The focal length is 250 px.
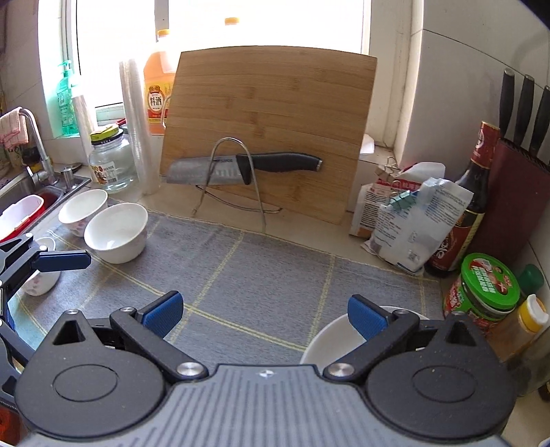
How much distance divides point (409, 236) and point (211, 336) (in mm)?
289

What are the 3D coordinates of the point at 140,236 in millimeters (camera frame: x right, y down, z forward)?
(-184, 0, 343)

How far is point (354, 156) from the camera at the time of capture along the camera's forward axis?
0.314m

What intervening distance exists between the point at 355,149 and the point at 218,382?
12.78 inches

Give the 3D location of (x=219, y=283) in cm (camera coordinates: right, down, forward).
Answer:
(-6.3, 6.3, 33.4)

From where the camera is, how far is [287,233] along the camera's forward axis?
413 millimetres

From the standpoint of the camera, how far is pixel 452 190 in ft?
0.838

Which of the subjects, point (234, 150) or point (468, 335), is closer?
point (468, 335)

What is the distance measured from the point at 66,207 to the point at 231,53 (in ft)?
1.387

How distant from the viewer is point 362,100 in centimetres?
28.7

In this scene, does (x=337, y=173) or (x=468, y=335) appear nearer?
(x=468, y=335)

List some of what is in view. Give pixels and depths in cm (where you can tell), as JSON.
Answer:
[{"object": "glass jar", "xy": [112, 162]}, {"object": "sauce bottle", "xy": [471, 199], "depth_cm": 24.8}, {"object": "bamboo cutting board", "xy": [272, 127], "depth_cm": 35.0}, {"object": "knife block", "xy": [516, 193]}]

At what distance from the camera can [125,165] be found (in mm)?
514

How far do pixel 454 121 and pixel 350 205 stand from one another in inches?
9.74

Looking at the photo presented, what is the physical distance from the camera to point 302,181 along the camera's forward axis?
353mm

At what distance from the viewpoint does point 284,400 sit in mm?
46

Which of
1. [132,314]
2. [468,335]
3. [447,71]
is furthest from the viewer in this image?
[447,71]

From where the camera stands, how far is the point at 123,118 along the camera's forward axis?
599 mm
